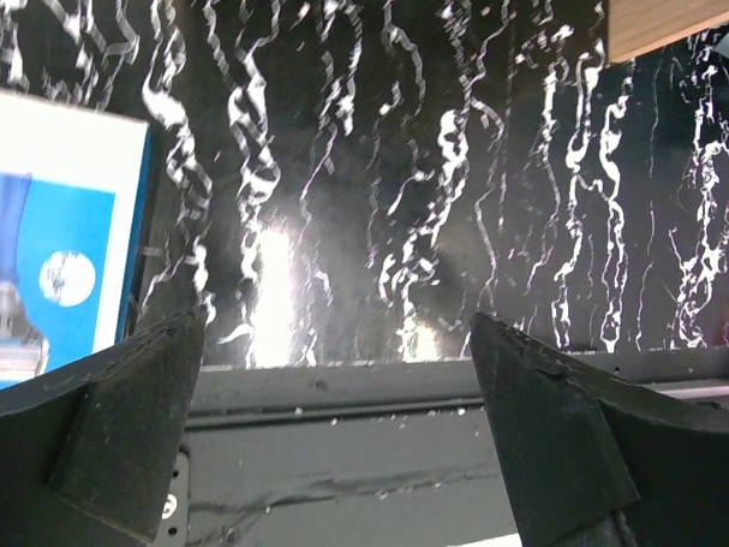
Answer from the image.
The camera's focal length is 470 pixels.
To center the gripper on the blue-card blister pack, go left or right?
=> left
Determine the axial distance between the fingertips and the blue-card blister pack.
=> approx. 4.8 in
